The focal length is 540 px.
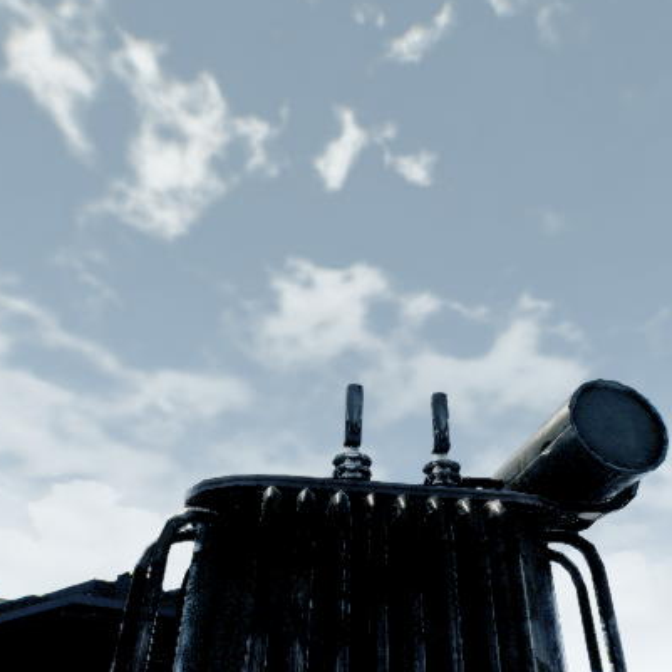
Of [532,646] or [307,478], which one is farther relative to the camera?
[307,478]

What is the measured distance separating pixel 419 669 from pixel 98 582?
110 ft

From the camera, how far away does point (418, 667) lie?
247cm

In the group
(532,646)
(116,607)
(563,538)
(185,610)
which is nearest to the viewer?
(532,646)

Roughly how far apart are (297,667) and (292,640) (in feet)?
0.43

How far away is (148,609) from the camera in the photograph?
2925mm

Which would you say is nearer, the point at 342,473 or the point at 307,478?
the point at 307,478

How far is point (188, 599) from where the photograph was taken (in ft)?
11.1

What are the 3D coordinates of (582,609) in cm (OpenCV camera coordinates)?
(192, 214, 378)

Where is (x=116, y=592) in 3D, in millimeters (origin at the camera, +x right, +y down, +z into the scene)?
(-12623, 15070, 30258)

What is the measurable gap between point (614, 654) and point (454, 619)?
1289 millimetres

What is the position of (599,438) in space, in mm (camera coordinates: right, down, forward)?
(1969, 789, 3792)

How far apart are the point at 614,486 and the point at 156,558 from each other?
325 cm

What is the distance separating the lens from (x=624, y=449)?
3.76 meters

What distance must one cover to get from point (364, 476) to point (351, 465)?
14 cm

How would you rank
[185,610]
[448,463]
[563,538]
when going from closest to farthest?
[185,610] < [563,538] < [448,463]

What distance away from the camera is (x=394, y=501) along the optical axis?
3254mm

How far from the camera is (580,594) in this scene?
3.84m

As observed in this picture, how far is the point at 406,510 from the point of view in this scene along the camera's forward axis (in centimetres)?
304

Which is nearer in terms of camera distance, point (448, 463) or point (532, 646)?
point (532, 646)

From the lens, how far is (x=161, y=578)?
3036mm

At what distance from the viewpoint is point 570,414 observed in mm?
3848

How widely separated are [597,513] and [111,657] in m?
22.9
